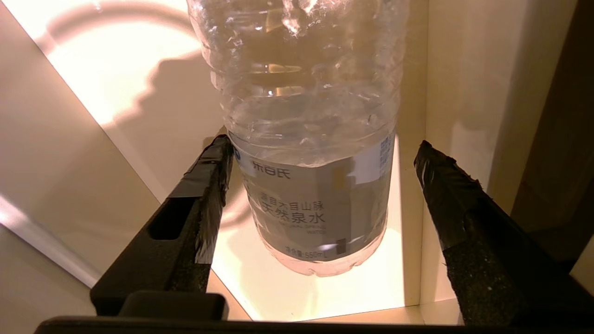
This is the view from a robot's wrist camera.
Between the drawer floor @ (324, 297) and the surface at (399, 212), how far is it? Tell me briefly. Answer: Close to 13.6 centimetres.
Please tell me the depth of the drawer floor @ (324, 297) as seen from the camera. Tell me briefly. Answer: Estimated at 29.8 centimetres.
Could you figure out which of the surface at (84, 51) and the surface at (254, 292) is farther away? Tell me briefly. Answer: The surface at (254, 292) is the farther one.
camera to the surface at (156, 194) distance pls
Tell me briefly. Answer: It's 21.0 centimetres away.
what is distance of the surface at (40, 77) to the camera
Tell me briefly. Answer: 15.0 centimetres.
